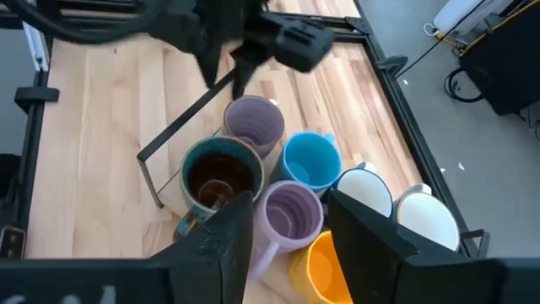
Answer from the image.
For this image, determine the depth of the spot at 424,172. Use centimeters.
60.7
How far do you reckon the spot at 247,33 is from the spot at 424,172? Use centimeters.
53.9
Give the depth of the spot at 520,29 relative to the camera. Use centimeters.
186.1
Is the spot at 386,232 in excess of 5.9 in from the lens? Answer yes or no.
no
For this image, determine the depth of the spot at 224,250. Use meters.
0.061
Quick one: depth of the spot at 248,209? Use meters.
0.089
